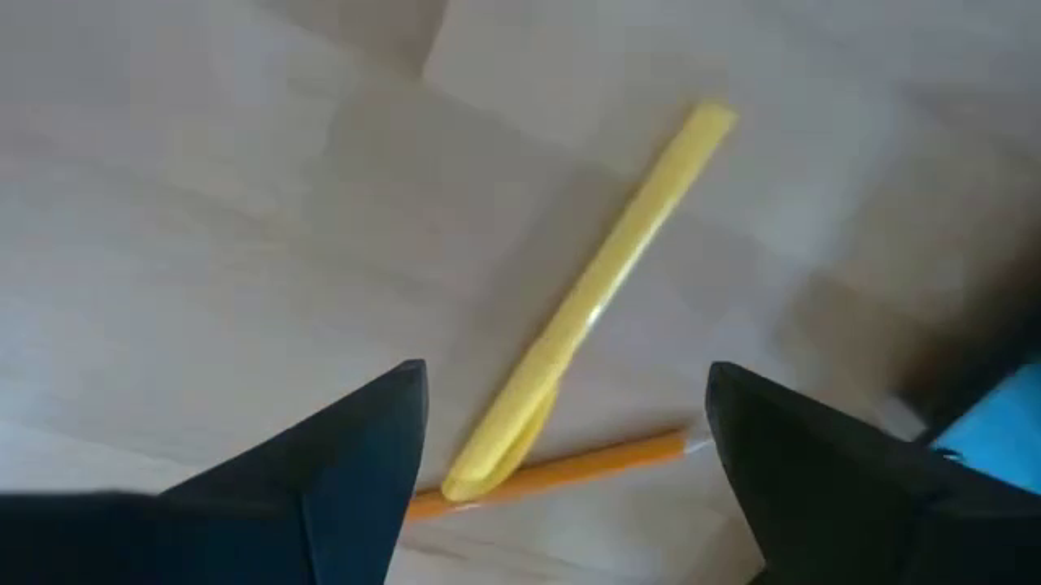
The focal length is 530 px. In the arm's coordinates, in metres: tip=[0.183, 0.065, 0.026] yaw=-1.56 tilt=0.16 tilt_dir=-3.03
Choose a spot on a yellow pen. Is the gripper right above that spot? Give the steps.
Yellow pen: pixel (592, 293)
Spot straight below the gripper: (557, 283)
Offset right in the picture ≈ 0.009 m
Offset up in the picture ≈ -0.002 m
Picture right, in the arm's axes = (cos(yaw), sin(yaw)) = (cos(-1.56), sin(-1.56)) = (0.011, -1.000)
Picture up, in the arm's axes = (-sin(yaw), cos(yaw)) = (1.000, 0.011)
Move = offset right · picture right + offset up · picture up = 0.009 · (0.011, -1.000) + (-0.002) · (1.000, 0.011) = (-0.002, -0.009) m
New position = tip + move = (0.183, 0.065) + (-0.002, -0.009) = (0.181, 0.056) m
Length of the move = √((-0.002)² + (-0.009)²) = 0.009 m
Lined up (within 0.02 m)? 0.009 < 0.02, so yes
